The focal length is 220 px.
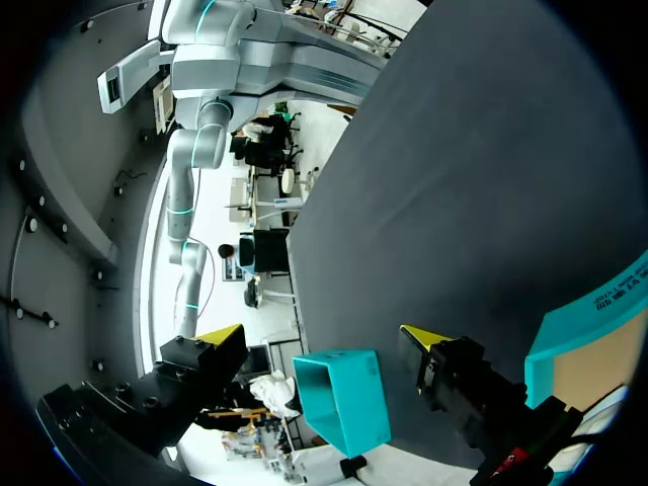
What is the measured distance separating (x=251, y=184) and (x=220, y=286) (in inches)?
71.05

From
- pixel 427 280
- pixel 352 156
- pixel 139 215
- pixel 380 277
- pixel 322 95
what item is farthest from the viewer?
pixel 139 215

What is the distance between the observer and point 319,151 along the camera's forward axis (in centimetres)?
268.8

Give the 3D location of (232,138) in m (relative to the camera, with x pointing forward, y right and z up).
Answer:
(3.730, -1.859, 2.280)

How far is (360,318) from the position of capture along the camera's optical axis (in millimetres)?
581

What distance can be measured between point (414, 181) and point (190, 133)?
0.608m

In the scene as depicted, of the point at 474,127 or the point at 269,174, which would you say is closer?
the point at 474,127

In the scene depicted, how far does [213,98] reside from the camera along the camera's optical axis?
22.40 inches

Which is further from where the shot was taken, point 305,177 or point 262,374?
point 305,177

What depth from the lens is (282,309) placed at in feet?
10.609

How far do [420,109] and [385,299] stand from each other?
1.448 ft

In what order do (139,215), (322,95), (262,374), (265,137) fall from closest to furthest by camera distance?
(322,95) → (262,374) → (139,215) → (265,137)

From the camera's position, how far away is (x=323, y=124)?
2550 millimetres

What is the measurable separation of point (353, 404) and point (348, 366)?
10.8 cm

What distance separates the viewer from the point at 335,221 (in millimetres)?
716

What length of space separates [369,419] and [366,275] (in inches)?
15.75

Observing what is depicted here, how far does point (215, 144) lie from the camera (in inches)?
19.83

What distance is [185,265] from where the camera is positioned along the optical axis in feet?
2.254

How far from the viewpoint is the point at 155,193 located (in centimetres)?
268.6

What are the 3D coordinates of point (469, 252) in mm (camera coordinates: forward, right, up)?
(289, 239, -7)

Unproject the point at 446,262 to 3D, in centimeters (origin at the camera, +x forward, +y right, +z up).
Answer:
(33.4, 21.9, -2.5)

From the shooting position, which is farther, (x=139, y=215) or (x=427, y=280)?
(x=139, y=215)

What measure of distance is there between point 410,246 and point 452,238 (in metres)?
0.104
